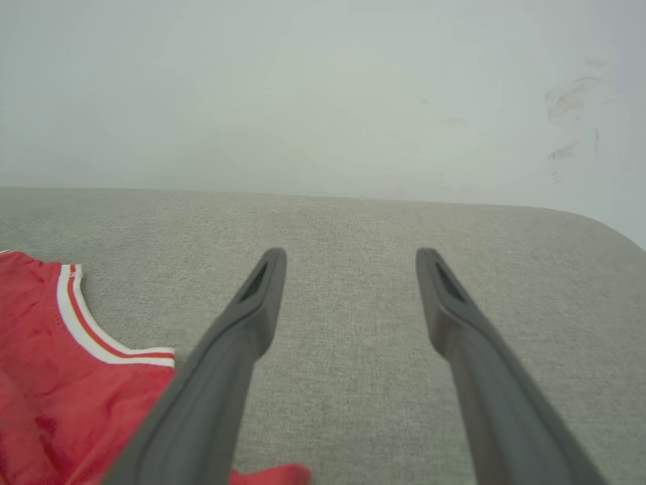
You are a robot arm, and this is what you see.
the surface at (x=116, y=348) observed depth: 0.22 m
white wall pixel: (x=321, y=88)
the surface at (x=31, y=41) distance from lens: 0.56 m
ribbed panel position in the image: not visible
